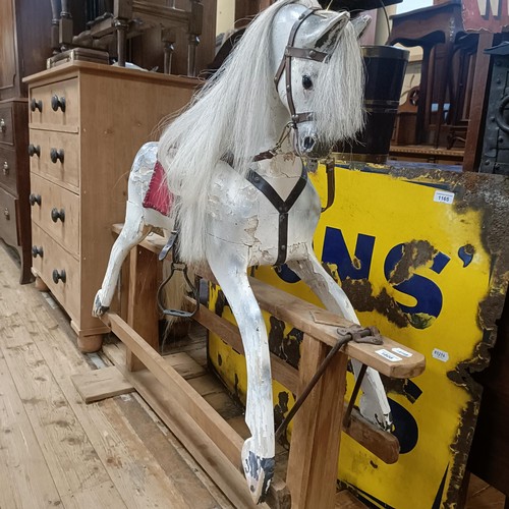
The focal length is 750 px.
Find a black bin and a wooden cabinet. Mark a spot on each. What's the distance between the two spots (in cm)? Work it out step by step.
Black bin: at (378, 104), depth ≈ 232.2 cm
Wooden cabinet: at (88, 172), depth ≈ 284.6 cm
Offset across the image ≈ 102.8 cm
Depth offset = 284.6 − 232.2 = 52.4 cm
Total distance = √(offset across the image² + depth offset²) = √(102.8² + 52.4²) = 115.4 cm
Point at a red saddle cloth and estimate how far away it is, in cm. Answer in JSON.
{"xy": [158, 192], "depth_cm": 226.8}
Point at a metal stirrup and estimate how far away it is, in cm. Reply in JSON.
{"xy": [186, 278], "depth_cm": 217.6}
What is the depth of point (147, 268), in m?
2.739
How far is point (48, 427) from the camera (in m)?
2.518
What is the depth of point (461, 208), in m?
2.003
